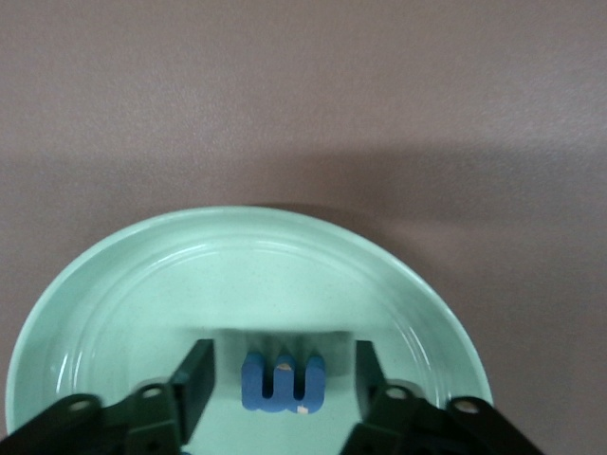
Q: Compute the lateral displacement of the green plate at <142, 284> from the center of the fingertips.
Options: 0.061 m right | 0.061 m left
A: 0.061 m left
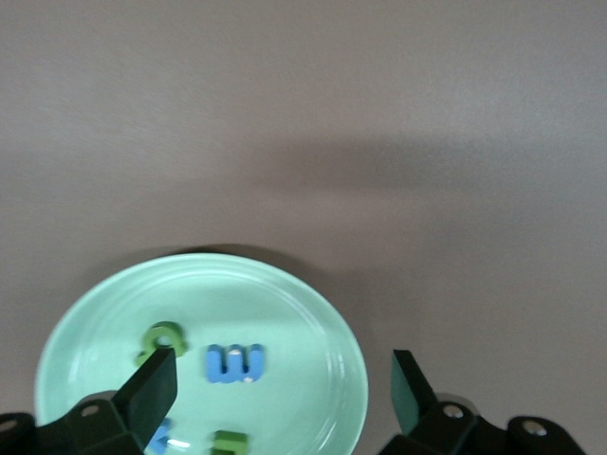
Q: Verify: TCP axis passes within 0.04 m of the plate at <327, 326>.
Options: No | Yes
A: Yes
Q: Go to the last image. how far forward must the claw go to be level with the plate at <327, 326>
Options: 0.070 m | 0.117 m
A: 0.070 m
